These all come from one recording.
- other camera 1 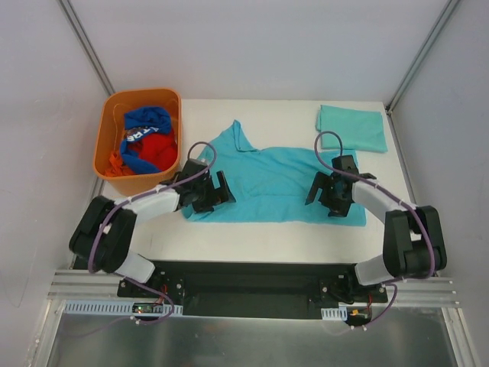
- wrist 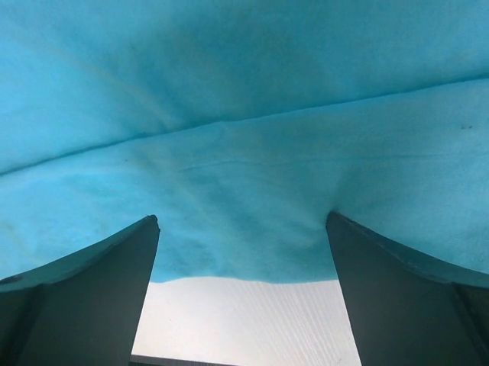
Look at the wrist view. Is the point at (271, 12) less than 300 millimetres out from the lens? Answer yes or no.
yes
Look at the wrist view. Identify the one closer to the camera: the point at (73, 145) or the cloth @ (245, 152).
the cloth @ (245, 152)
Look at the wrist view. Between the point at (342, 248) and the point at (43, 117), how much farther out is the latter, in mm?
51 millimetres
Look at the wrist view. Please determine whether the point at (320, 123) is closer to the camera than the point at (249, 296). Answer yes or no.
yes
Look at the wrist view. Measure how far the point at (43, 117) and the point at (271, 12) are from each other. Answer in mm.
150 millimetres
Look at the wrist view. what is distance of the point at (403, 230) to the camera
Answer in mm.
147 millimetres
